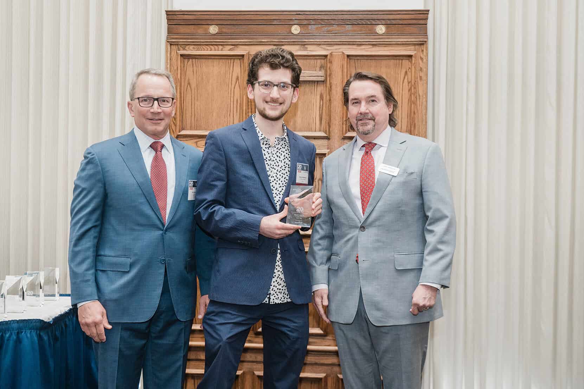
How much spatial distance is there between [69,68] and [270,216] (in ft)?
7.85

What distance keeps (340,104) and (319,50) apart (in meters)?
0.37

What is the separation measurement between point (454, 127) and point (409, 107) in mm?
604

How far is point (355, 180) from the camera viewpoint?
2.23m

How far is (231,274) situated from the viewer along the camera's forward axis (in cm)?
207

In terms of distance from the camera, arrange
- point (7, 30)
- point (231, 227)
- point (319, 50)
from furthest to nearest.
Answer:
point (7, 30)
point (319, 50)
point (231, 227)

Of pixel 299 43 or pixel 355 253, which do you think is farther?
pixel 299 43

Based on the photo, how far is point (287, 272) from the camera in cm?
213

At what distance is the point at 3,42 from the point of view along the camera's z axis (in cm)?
357

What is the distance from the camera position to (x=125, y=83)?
3.49m

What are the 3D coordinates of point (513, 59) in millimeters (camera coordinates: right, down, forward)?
(1577, -964, 3429)

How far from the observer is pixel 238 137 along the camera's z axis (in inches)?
84.8

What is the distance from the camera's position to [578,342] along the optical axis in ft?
11.1

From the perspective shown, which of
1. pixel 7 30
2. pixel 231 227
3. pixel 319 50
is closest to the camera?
pixel 231 227

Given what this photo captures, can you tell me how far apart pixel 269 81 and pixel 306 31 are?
3.45 ft

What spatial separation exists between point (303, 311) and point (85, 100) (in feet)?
7.97

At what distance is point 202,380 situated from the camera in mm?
2035

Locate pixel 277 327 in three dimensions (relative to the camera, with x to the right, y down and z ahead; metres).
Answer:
(-0.07, 0.60, 2.14)

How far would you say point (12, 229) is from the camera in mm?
3535

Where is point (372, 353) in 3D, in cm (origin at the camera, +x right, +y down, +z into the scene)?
(37, 73, 218)

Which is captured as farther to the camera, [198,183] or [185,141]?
[185,141]

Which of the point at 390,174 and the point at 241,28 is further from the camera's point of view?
the point at 241,28

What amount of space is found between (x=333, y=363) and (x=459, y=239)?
1266 mm
